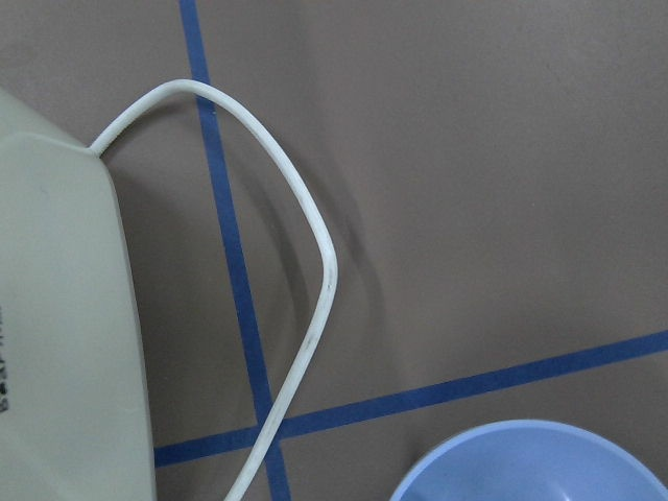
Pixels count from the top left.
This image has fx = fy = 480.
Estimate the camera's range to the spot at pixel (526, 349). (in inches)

Its depth is about 10.3 in.

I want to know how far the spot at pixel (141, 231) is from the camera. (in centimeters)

The spot at pixel (141, 231) sits about 28.0 cm away.

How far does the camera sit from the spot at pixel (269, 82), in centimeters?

Close to 28.8 cm.

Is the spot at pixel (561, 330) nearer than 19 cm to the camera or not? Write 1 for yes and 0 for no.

0

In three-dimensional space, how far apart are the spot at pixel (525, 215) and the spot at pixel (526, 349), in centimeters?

Just about 7.3 cm.

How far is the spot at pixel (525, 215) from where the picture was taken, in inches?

It's about 10.6 in away.

